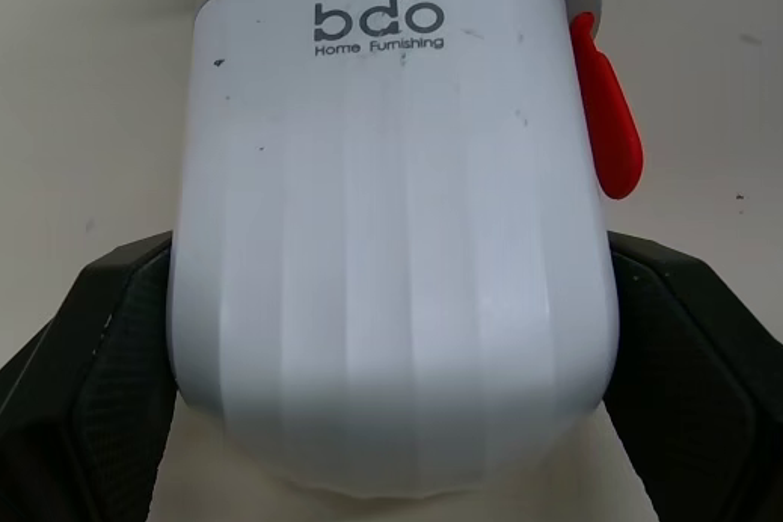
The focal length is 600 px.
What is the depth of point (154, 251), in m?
0.085
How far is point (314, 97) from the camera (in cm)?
8.5
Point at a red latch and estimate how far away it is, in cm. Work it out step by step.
Position in the image: (614, 136)
Edges: (589, 13), (626, 195)
Apparent size = √((626 - 589)² + (195 - 13)²) = 186 px
Actual size ≈ 3.3 cm
Depth = focal length · actual size / apparent size = 600 · 3.3 / 186 = 10.6 cm
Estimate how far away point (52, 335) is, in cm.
6.6
